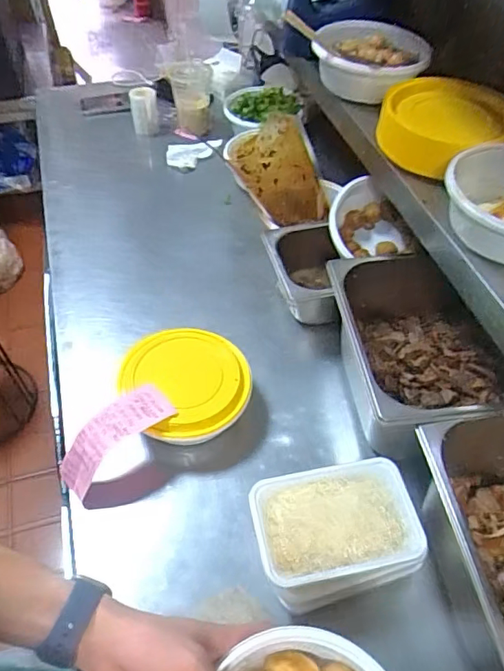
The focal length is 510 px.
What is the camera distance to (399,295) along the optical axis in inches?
29.47

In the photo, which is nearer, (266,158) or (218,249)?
(266,158)

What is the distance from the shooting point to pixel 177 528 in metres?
0.597

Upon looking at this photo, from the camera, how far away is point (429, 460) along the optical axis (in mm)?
507

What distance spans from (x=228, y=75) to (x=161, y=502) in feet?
3.524

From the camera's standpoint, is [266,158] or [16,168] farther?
[16,168]

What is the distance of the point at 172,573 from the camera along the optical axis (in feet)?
1.834

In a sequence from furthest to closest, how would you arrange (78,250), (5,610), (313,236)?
(78,250), (313,236), (5,610)

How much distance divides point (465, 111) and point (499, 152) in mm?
115

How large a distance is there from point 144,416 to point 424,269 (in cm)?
43.3

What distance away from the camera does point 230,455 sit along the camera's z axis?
65.9 cm

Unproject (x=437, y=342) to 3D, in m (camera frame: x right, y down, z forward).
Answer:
(0.265, 0.011, 0.724)

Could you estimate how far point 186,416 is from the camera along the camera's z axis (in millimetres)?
619

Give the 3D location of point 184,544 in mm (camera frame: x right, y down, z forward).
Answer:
(-78, 245, 583)

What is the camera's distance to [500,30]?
811mm

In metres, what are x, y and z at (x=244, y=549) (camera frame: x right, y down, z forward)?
(-0.009, 0.247, 0.572)

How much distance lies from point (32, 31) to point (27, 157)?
0.602 m

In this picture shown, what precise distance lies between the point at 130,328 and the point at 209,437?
0.759 feet

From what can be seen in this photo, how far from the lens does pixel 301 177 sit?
2.805 ft

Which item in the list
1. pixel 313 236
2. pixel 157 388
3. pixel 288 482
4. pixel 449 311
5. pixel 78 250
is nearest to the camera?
pixel 288 482

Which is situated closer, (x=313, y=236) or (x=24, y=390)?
(x=313, y=236)

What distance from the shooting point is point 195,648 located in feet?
1.141

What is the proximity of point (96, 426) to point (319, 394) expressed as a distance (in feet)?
1.000
